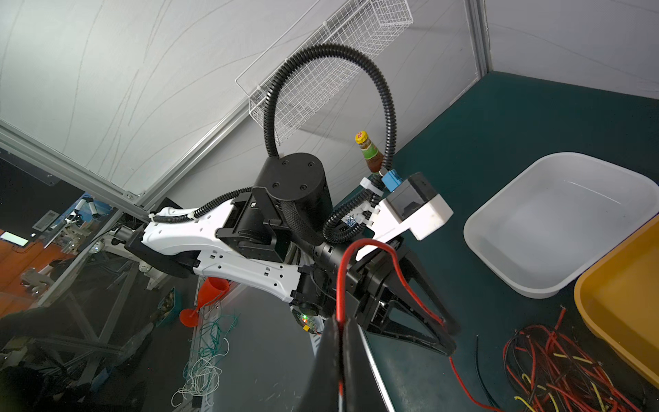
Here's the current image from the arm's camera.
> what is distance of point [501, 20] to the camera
The depth is 628 millimetres.
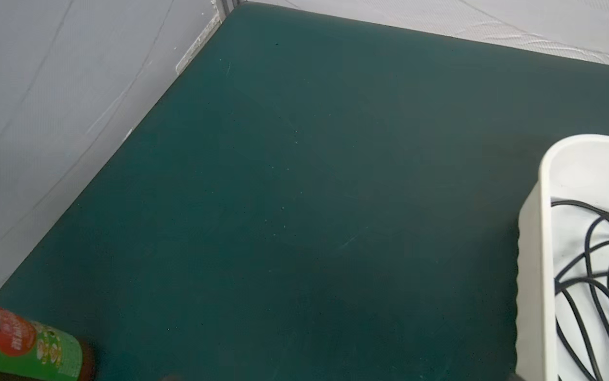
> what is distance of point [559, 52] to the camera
The depth is 390 millimetres.
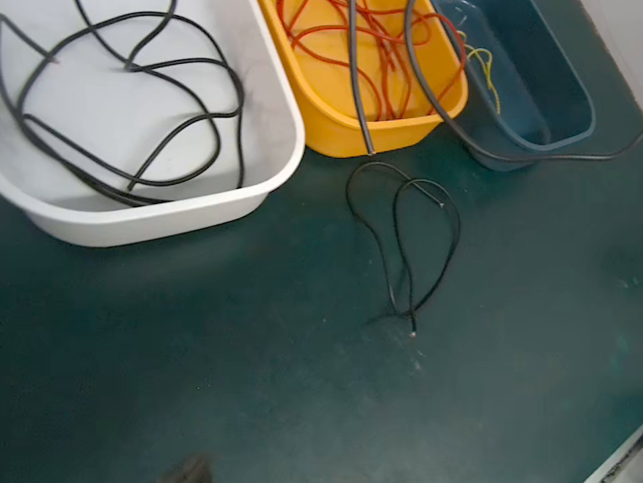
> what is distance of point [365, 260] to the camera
The depth is 365 millimetres.
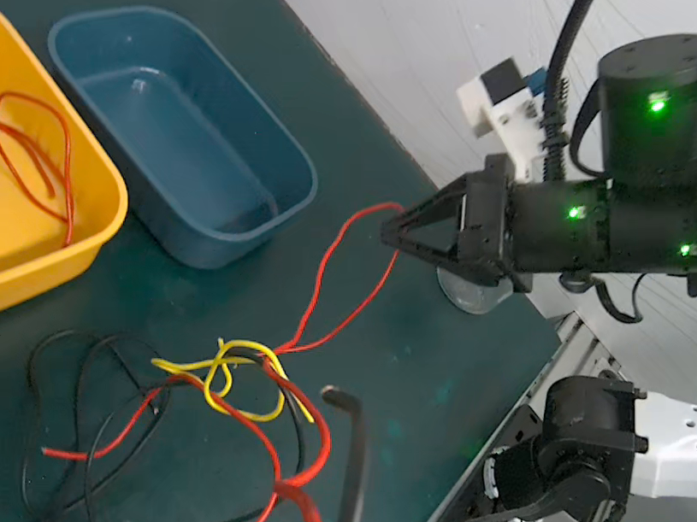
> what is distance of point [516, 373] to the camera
The depth is 650 millimetres.
